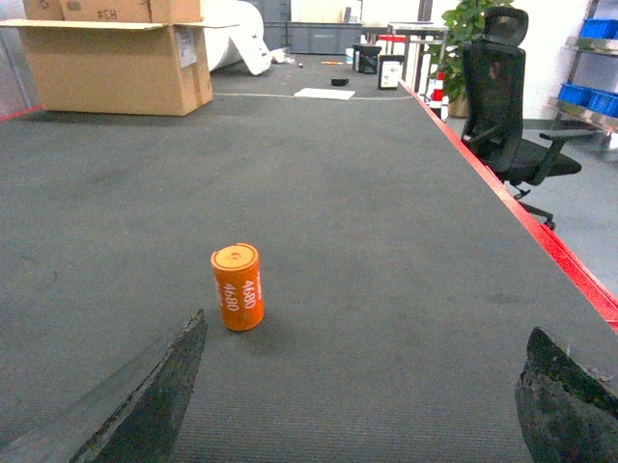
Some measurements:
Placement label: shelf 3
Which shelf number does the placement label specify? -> Shelf 3
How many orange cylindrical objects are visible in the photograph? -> There is one orange cylindrical object.
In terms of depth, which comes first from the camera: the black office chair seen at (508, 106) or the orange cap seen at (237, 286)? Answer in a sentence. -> The orange cap is in front.
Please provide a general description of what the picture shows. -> The picture shows an orange cylinder standing on a dark grey surface between two dark gripper fingers, with a cardboard box, a black office chair and blue bins in the background.
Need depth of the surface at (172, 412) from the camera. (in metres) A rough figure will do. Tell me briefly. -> Roughly 0.08 m from the viewpoint.
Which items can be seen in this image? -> Orange cylinder, cardboard box, black office chair, blue bins, green plant, gripper fingers
